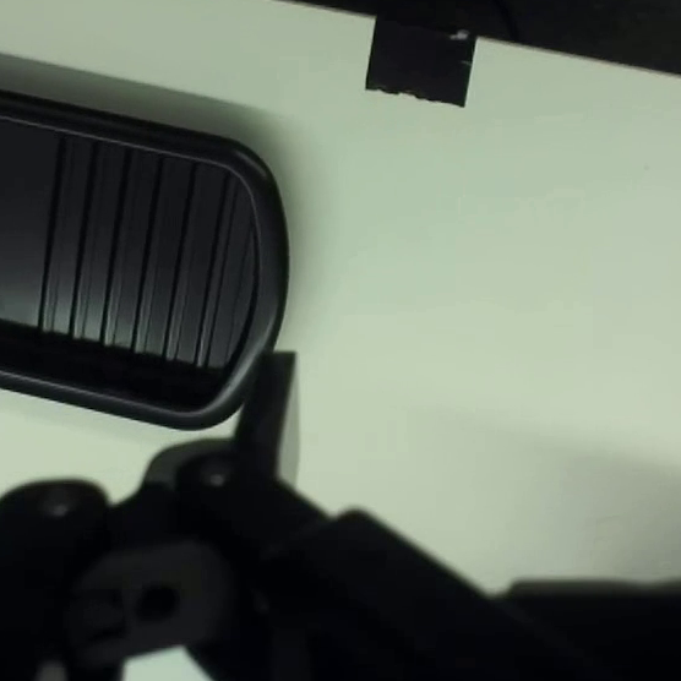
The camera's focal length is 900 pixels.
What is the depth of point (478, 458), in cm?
47.9
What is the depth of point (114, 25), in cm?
45.4
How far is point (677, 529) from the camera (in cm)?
47.7
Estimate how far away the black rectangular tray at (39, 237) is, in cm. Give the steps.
Real size ≈ 14.8 cm
Edges: (7, 387), (68, 107)
Size in the image = sqrt((68 - 7)^2 + (387 - 107)^2) = 287 px
Distance from the camera = focal length * real size / size in the image = 900 * 14.8 / 287 = 46.4 cm
